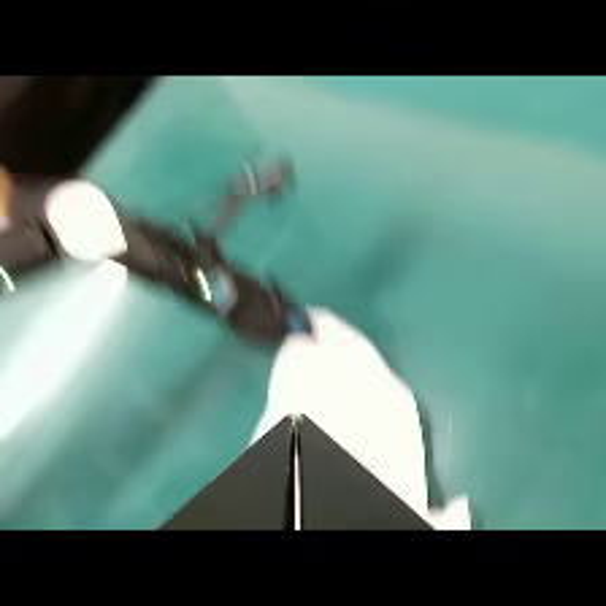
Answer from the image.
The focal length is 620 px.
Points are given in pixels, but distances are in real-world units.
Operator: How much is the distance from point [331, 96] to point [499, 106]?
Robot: Approx. 21.0 cm.
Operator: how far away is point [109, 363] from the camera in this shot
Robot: Approx. 76.4 cm.
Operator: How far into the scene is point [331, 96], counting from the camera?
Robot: Approx. 79.3 cm.
